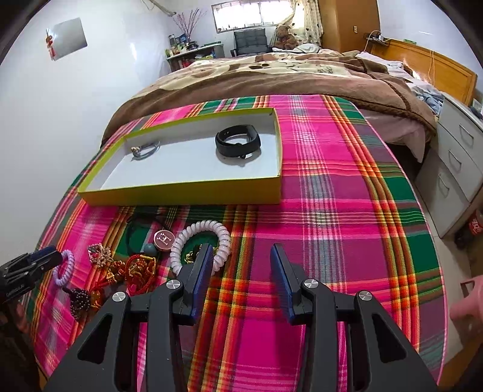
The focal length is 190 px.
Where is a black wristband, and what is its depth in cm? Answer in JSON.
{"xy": [230, 150], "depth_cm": 21.0}
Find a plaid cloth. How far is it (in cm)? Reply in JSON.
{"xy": [347, 218], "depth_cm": 14.3}
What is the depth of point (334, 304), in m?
0.06
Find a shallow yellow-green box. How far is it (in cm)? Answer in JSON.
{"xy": [187, 172], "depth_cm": 21.8}
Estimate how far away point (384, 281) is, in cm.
10.0
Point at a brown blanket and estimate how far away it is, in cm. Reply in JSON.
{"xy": [364, 82], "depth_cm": 55.5}
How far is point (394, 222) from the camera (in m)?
0.13
